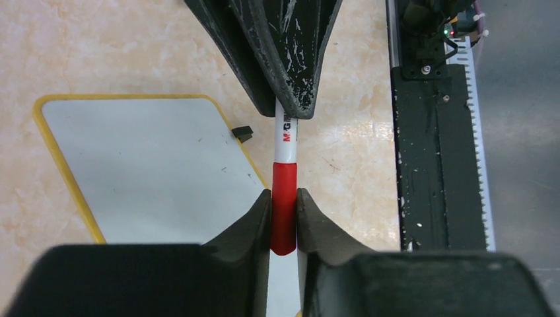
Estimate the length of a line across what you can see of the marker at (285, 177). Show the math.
Real size ~ 1.0 cm
Edge pixels: (272, 177), (295, 177)
Size in the image = 295 - 272 = 23 px
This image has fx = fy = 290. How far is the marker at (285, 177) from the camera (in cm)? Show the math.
Distance from the camera = focal length * real size / size in the image = 290 * 1.0 / 23 = 12.6 cm
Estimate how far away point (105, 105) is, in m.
0.28
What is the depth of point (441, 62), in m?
0.44
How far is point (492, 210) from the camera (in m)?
0.41
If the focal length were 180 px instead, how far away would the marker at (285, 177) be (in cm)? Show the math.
Distance from the camera = focal length * real size / size in the image = 180 * 1.0 / 23 = 7.8 cm
